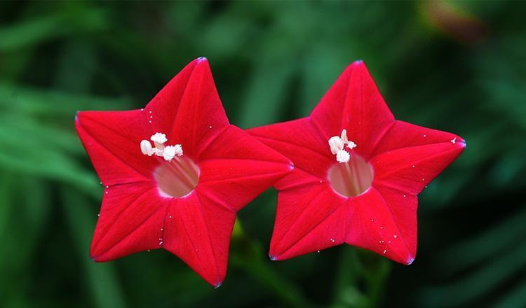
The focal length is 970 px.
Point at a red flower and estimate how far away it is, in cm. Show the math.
Location: (174, 173)
Opposite edges: (158, 247), (204, 58)
Size in the image = √((204 - 158)² + (247 - 58)²) = 195 px
Actual size ≈ 2.0 cm
Depth = focal length × actual size / size in the image = 970 × 2.0 / 195 = 9.9 cm
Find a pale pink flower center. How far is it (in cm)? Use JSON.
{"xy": [351, 176], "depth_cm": 10.6}
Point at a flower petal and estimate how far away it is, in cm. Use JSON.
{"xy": [189, 109], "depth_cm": 9.8}
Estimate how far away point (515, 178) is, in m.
0.14
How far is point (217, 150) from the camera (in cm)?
9.8
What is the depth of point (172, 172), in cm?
10.4
